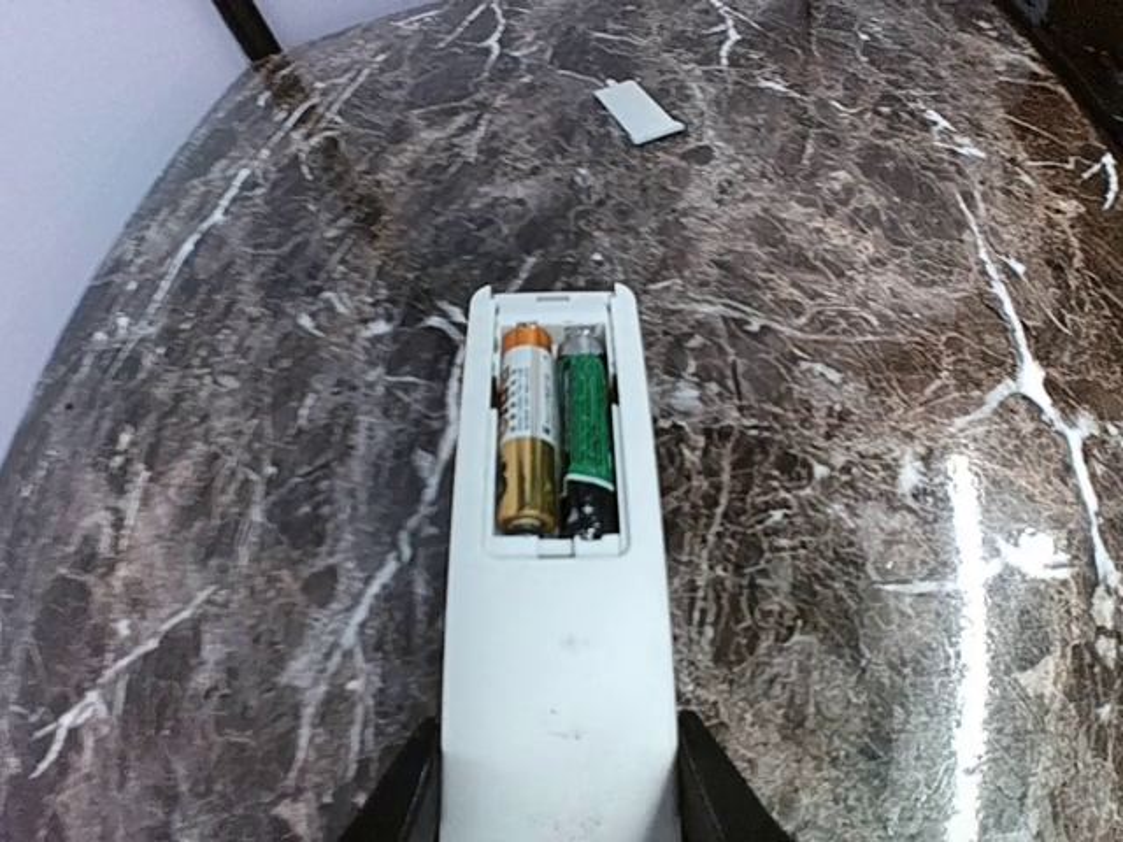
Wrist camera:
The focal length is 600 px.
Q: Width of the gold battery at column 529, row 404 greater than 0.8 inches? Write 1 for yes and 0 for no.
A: 0
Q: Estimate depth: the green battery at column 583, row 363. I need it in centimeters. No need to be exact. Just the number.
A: 12
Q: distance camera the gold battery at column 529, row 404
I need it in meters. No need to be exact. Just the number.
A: 0.11
